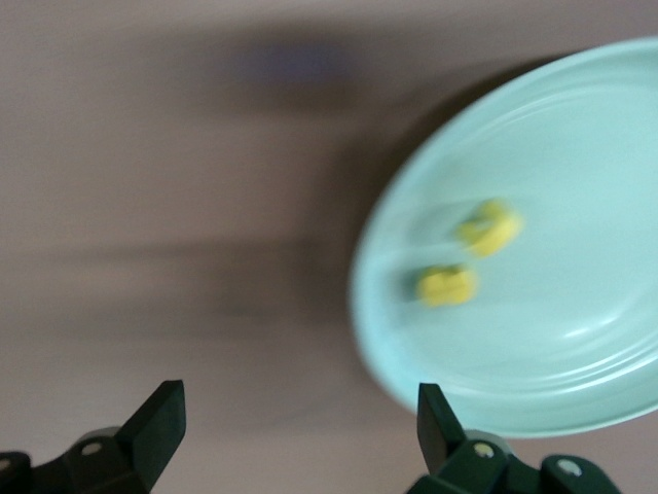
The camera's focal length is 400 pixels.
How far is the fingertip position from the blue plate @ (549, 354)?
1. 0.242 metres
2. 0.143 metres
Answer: 2.
